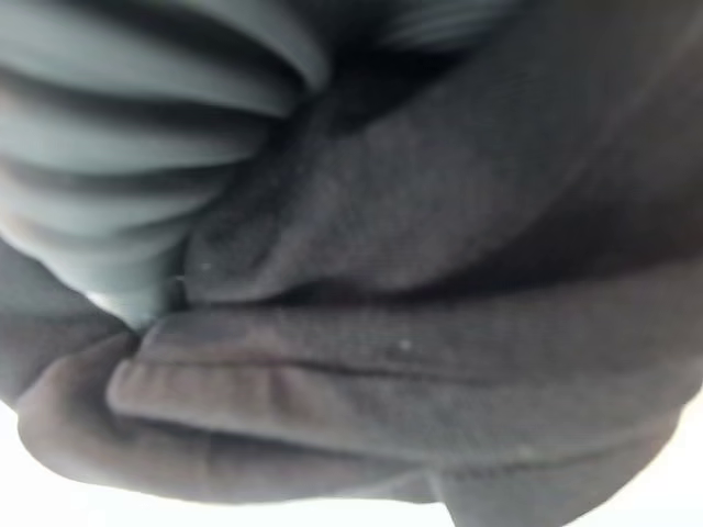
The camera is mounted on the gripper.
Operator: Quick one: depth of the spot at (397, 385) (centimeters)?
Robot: 6.6 centimeters
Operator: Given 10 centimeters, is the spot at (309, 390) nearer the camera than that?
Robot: Yes
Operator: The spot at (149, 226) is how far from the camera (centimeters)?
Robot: 6.4 centimeters
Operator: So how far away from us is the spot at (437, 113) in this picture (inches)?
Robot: 2.3 inches
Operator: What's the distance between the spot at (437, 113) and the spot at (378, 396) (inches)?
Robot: 2.0 inches
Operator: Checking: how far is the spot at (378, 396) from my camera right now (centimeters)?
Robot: 6.5 centimeters
